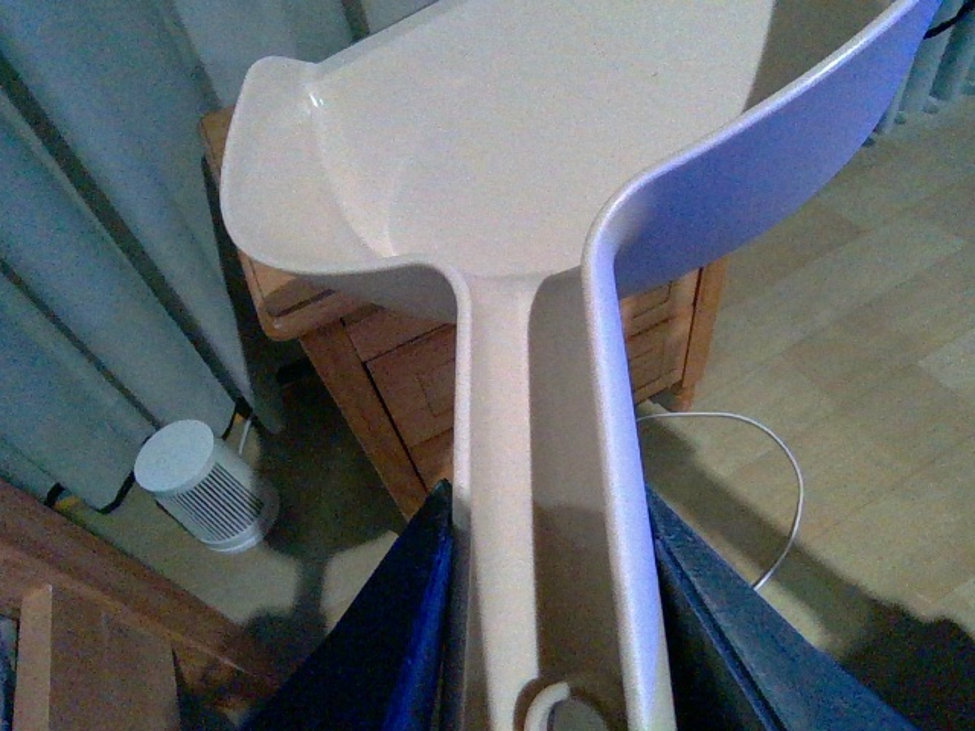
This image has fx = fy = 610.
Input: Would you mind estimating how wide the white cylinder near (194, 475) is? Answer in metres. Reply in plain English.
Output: About 0.109 m, judging by the image.
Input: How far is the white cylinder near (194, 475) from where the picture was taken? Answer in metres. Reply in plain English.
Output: The white cylinder near (194, 475) sits about 0.759 m away.
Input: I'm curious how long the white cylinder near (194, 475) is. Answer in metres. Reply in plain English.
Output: 0.206 m or so.
